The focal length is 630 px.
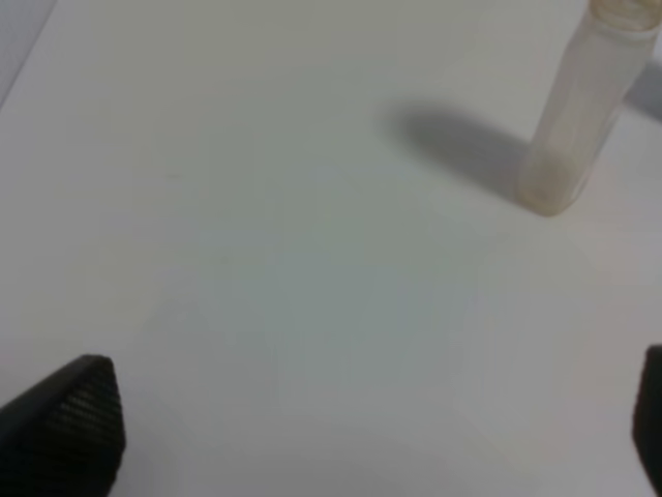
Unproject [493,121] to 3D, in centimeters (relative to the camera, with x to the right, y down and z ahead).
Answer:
(11.8, -8.9, 45.6)

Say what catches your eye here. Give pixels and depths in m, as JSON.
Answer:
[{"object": "bottle", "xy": [579, 115], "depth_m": 0.355}]

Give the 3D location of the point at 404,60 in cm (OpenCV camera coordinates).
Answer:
(6.0, -14.7, 50.3)

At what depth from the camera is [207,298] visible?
35.3cm

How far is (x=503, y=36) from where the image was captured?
52.8 cm

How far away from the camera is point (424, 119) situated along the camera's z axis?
0.456m

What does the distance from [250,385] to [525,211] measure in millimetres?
205

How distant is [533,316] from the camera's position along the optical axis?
1.144 feet

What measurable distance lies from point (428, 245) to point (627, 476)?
0.158 metres

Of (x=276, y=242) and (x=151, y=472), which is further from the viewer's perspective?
(x=276, y=242)

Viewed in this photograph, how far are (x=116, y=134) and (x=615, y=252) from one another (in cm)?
33.5

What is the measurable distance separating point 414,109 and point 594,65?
0.151 meters

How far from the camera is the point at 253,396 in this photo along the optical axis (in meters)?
0.315

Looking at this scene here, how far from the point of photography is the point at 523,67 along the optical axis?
0.499 m

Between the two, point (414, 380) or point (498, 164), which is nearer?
point (414, 380)

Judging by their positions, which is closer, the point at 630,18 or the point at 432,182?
the point at 630,18

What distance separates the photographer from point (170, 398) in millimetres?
314

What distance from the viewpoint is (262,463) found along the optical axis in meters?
0.293
